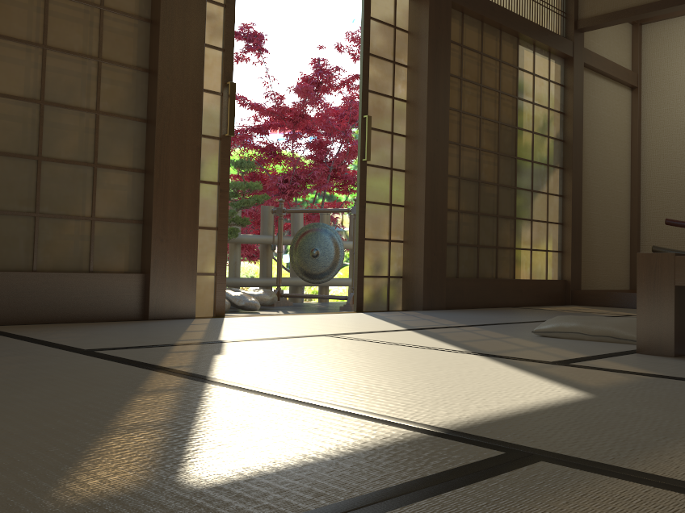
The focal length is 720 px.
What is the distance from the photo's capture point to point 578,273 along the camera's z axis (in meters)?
6.39

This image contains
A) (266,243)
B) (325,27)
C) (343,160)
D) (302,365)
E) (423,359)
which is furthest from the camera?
(325,27)

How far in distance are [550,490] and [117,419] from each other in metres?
0.73

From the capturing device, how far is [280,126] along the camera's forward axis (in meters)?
9.56

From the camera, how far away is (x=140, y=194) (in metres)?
3.52

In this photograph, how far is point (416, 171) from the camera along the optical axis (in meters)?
4.95

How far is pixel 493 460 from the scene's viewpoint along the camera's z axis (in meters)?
1.03

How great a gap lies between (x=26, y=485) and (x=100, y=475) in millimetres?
86

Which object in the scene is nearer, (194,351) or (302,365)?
(302,365)

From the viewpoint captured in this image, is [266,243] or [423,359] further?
[266,243]

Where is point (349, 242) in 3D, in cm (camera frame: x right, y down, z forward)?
(8, -16, 815)

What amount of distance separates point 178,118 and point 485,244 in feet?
9.32

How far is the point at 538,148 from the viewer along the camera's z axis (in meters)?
6.09

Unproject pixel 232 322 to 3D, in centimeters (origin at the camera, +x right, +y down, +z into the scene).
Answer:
(-52, 31, 343)

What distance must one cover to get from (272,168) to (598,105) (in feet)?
15.5

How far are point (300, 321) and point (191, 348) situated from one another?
1.31 m

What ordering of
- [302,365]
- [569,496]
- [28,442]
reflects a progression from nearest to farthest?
[569,496]
[28,442]
[302,365]

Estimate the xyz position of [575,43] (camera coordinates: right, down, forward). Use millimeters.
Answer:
(2098, -1923, 6353)

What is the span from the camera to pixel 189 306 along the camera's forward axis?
3.61m

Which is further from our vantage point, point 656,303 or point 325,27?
point 325,27

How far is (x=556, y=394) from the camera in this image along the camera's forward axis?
1589mm

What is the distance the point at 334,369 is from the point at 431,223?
10.3ft

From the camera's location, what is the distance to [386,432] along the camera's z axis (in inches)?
46.6
